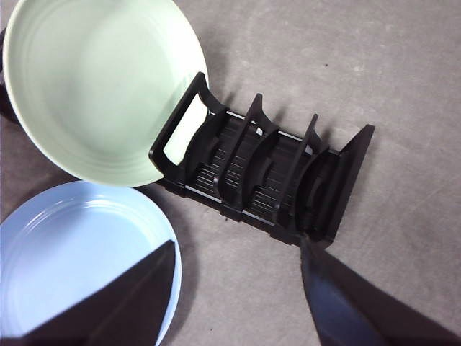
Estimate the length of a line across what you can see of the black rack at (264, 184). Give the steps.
Physical size ~ 17.9 cm
Opposite edges: (165, 124), (350, 192)
Apparent size = sqrt((350 - 165)**2 + (192 - 124)**2) = 197 px
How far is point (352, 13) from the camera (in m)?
0.46
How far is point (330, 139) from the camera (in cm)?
38.3
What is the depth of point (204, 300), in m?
0.32
